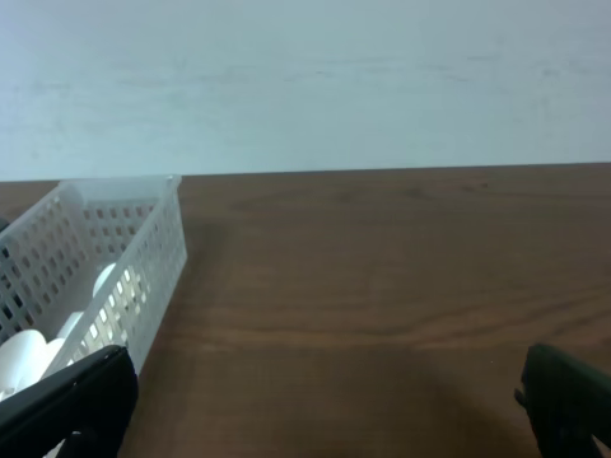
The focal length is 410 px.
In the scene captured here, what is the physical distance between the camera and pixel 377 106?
0.548 meters

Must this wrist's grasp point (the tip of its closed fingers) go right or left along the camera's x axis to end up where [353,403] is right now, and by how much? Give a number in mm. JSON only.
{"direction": "right", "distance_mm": 28}

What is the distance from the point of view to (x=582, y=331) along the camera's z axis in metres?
0.308

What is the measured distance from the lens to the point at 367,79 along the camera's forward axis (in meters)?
0.529

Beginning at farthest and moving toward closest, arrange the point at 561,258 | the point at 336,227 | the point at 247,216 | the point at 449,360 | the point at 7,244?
the point at 247,216 → the point at 336,227 → the point at 561,258 → the point at 7,244 → the point at 449,360

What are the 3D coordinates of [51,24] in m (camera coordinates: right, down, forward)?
(-0.319, -0.257, 0.525)

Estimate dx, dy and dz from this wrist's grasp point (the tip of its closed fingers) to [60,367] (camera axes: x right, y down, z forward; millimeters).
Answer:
(-127, 35, 117)

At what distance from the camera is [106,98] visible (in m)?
0.573

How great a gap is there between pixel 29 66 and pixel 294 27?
0.359 m

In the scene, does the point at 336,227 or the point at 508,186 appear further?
the point at 508,186

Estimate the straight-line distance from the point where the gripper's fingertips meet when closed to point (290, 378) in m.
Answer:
0.213

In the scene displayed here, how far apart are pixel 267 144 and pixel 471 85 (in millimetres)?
284

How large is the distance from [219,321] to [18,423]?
0.956 ft

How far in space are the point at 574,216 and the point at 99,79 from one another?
61.8 cm

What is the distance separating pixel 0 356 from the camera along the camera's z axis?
0.996 ft

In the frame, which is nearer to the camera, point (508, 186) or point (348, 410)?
point (348, 410)

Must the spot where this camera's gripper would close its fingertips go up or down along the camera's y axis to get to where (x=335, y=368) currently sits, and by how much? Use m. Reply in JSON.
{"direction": "down", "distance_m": 0.067}

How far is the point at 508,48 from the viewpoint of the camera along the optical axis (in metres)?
0.496

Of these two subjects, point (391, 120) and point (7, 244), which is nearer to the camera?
point (7, 244)

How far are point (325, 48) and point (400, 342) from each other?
0.374m

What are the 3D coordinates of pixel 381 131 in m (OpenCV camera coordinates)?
(0.105, -0.134, 0.566)

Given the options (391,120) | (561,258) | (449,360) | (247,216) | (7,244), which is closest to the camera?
(449,360)

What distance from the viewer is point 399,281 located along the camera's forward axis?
37.9cm

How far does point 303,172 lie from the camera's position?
609 millimetres

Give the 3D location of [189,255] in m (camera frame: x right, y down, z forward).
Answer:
(-0.123, 0.028, 0.444)

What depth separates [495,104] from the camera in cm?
53.4

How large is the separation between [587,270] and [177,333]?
37.0 centimetres
